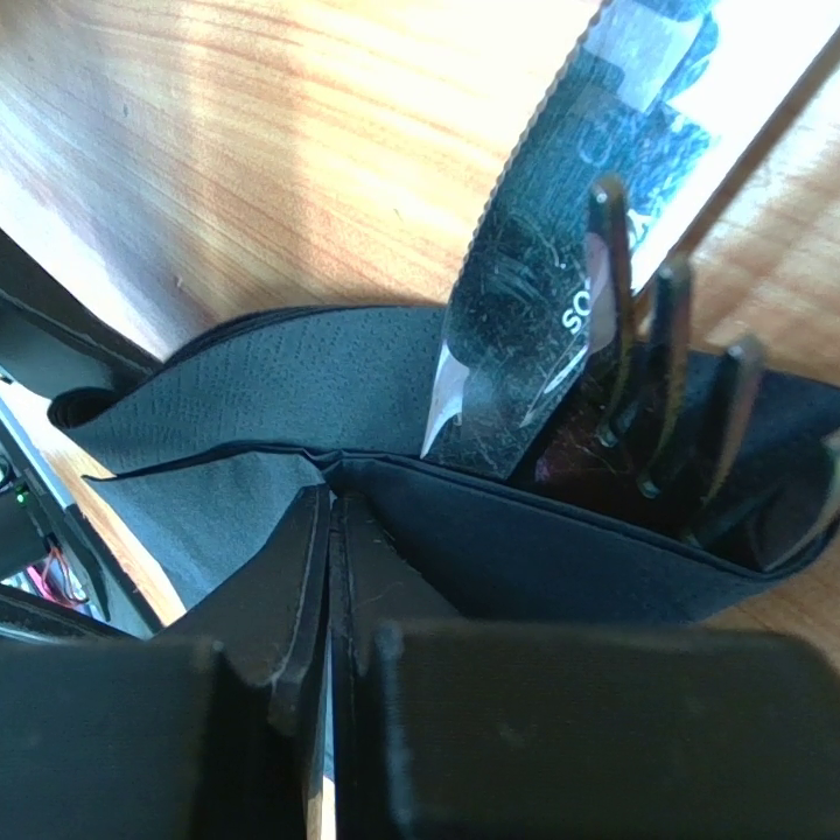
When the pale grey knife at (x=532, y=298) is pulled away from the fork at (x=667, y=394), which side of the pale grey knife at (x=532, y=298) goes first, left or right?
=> left
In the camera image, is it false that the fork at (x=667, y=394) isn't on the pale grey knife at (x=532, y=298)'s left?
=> no
